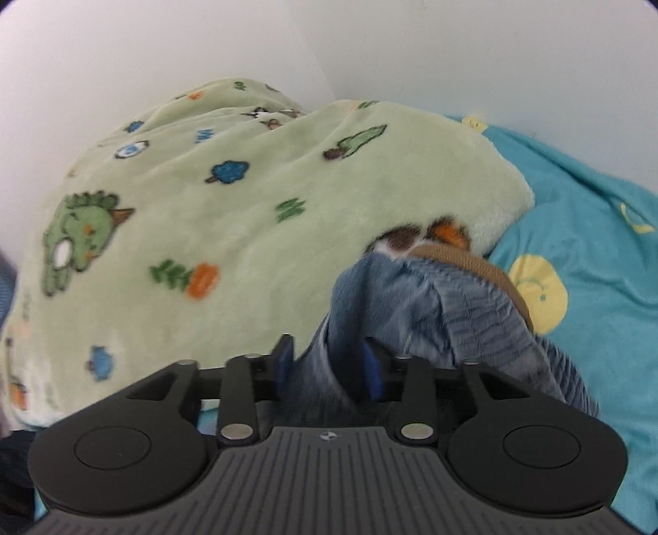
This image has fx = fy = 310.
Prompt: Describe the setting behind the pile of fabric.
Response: A plain, pale wall

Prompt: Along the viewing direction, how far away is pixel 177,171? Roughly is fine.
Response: 14 inches.

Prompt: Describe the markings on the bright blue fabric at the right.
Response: Yellow smiley faces

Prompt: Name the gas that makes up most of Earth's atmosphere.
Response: Nitrogen makes up most of Earth's atmosphere.

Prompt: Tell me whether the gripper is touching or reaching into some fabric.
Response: Yes, the gripper's jaws are at a bunched blue-grey cloth.

